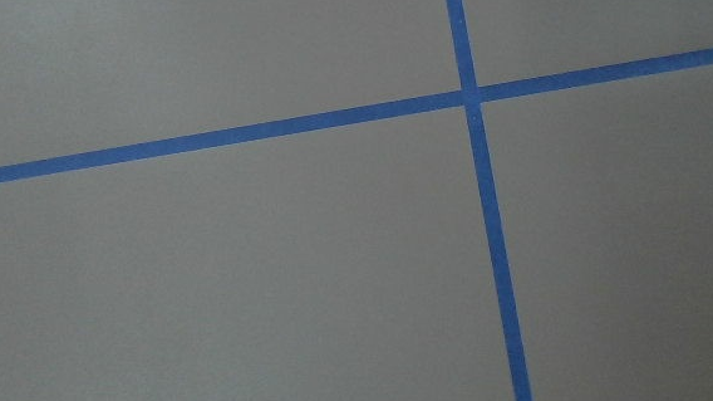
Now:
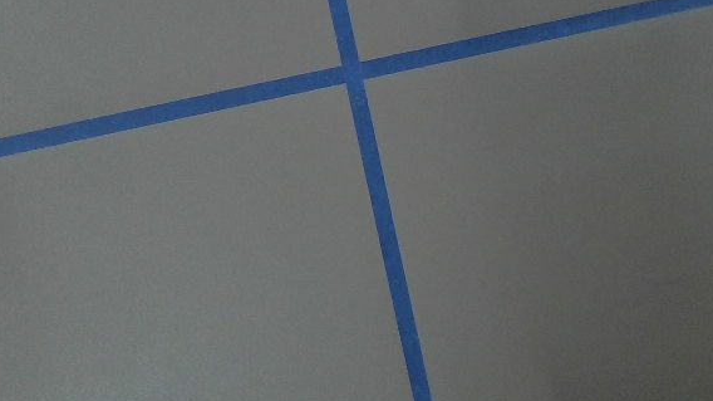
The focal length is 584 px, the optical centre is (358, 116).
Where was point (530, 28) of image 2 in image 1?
[633, 63]
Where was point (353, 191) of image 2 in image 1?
[467, 202]
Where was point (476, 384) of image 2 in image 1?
[575, 390]
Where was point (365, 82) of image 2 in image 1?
[482, 105]
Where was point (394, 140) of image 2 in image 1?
[506, 158]
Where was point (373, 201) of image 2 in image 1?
[485, 212]
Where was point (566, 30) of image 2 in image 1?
[667, 67]
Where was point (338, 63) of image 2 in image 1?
[458, 87]
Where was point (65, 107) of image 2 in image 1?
[222, 114]
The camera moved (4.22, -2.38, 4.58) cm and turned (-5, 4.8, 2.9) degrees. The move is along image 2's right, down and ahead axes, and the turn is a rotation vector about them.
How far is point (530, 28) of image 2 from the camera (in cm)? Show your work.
Match in image 1: (633, 63)
Lens distortion: small
Corrected for the turn = (633, 63) rotated by (5, -4.8, -2.9) degrees = (574, 1)
Parallax in x = 574 − 530 = 44 px
Pixels from centre = 574 − 358 = 216 px
Depth = (focal length × move right − pixels from centre × move ahead) ÷ parallax = (584 × 4.22 − 216 × 4.58) ÷ 44 = (2464.48 − 989.28) ÷ 44 = 1475.2 ÷ 44 = 33.5 cm
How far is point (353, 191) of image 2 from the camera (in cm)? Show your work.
Match in image 1: (467, 202)
Lens distortion: small
Corrected for the turn = (467, 202) rotated by (5, -4.8, -2.9) degrees = (419, 145)
Parallax in x = 419 − 353 = 66 px
Pixels from centre = 419 − 358 = 61 px
Depth = (focal length × move right − pixels from centre × move ahead) ÷ parallax = (584 × 4.22 − 61 × 4.58) ÷ 66 = (2464.48 − 279.38) ÷ 66 = 2185.1 ÷ 66 = 33.1 cm
